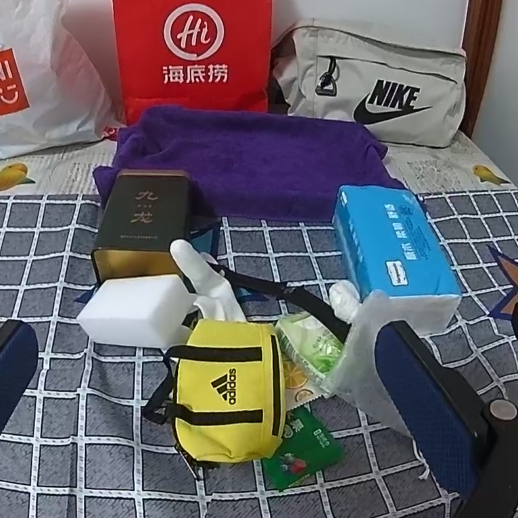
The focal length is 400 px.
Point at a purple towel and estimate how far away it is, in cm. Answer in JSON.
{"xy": [253, 159], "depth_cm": 55.1}
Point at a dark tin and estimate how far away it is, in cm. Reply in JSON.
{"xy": [142, 225], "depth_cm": 34.9}
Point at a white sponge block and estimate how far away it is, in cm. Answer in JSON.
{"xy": [135, 309], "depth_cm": 28.0}
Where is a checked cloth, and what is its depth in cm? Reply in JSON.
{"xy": [4, 250], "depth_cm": 39.9}
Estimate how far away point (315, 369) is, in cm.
27.3
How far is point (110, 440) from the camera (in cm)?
24.1
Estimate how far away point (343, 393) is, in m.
0.256
